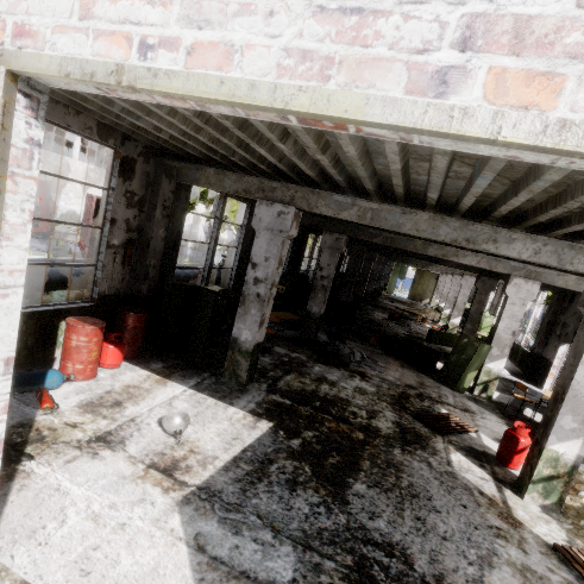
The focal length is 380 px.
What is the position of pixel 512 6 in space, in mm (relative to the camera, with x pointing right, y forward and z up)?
(855, 1576, 1110)

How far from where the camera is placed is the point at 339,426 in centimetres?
751

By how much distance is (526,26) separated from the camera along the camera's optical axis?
1.56 metres

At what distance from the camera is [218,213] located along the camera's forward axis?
11.7 meters

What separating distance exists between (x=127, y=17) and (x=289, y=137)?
3345mm

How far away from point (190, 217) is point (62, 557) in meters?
47.1

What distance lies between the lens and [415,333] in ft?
71.8

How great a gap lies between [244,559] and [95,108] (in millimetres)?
6554

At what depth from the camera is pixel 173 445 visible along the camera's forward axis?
17.8ft

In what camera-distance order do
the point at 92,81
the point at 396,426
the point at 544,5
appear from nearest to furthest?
the point at 544,5 < the point at 92,81 < the point at 396,426

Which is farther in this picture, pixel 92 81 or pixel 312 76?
pixel 92 81

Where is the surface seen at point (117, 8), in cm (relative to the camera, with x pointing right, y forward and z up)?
(-96, 212, 154)

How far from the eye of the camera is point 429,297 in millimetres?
47020

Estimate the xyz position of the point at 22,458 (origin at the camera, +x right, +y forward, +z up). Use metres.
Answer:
(-3.25, 4.37, -2.01)

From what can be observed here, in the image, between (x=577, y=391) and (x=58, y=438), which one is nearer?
(x=58, y=438)

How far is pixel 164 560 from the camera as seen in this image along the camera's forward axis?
3.56 metres

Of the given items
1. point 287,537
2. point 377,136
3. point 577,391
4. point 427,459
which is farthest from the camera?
point 427,459

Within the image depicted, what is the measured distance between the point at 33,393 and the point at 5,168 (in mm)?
4628

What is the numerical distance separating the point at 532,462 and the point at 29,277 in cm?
1089

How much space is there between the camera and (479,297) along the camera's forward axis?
17.6 meters

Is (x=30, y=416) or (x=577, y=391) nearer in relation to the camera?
(x=30, y=416)

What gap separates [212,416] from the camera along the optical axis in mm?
6545

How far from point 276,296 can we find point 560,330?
11794 mm
